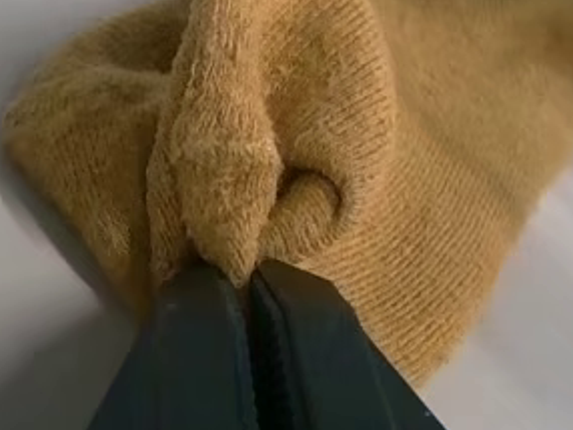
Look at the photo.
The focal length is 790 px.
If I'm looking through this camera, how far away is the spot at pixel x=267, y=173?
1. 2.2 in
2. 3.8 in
2
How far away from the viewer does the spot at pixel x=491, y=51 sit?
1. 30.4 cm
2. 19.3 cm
2
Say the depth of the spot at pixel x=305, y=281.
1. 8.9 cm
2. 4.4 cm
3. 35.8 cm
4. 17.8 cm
1
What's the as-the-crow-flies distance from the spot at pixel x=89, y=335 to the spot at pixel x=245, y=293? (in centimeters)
1.9 cm.
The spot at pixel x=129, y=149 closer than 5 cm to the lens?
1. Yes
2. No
2
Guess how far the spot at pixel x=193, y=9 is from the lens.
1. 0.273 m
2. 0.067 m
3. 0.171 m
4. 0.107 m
4
